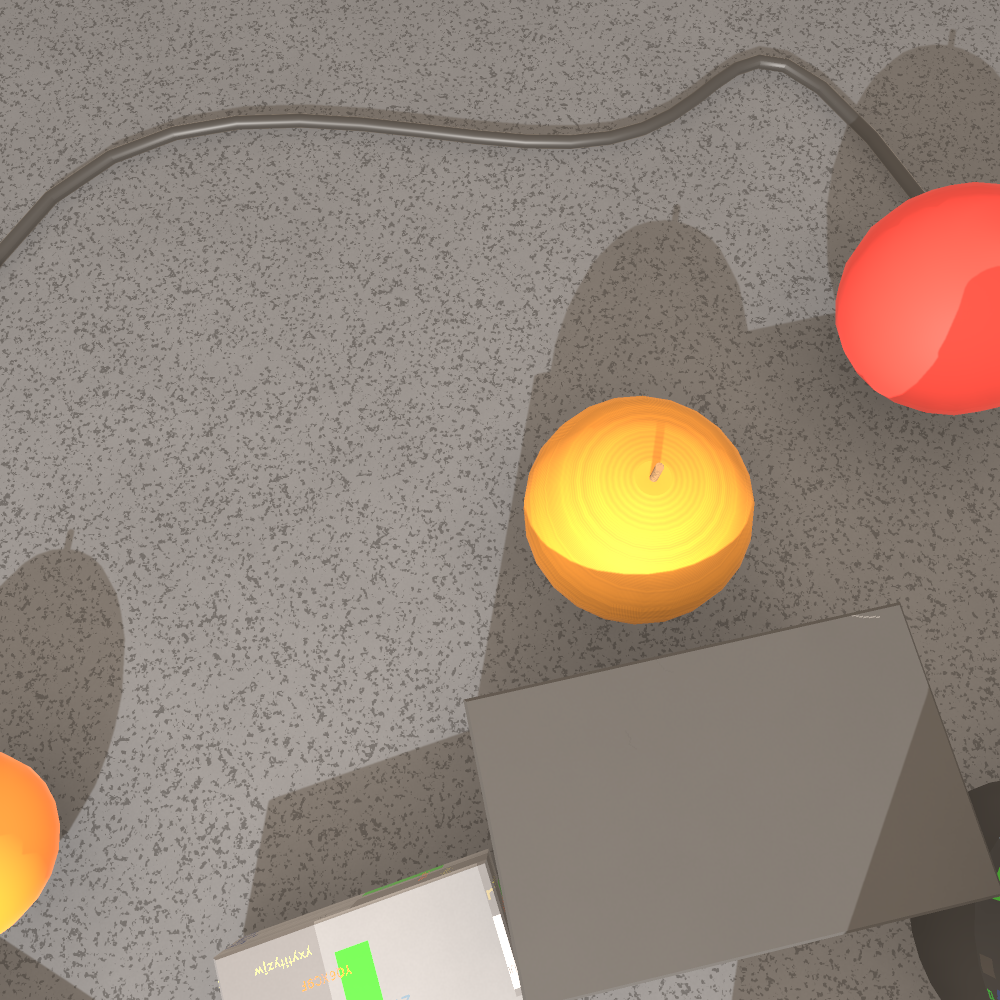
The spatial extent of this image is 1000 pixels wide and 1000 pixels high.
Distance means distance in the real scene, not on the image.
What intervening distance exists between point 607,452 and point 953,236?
0.132m

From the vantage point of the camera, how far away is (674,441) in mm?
245

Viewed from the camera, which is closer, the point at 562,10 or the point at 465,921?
the point at 465,921

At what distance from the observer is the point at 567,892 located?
20.3cm

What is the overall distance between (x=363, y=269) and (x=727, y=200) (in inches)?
6.11

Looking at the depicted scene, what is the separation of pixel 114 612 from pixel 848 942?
0.905 ft

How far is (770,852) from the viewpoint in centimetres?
20.5

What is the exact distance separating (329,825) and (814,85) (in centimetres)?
35.8

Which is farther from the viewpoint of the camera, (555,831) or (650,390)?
(650,390)

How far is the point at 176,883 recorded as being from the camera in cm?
27.5

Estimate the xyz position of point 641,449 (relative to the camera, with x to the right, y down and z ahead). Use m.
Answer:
(0.042, -0.015, 0.243)

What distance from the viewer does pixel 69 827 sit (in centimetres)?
28.0

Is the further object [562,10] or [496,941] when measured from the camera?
[562,10]

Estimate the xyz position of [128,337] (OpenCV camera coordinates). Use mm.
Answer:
(-150, -66, 332)

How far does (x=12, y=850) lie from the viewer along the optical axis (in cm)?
24.0

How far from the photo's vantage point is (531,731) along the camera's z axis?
0.702 ft

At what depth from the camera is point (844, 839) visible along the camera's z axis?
206 millimetres
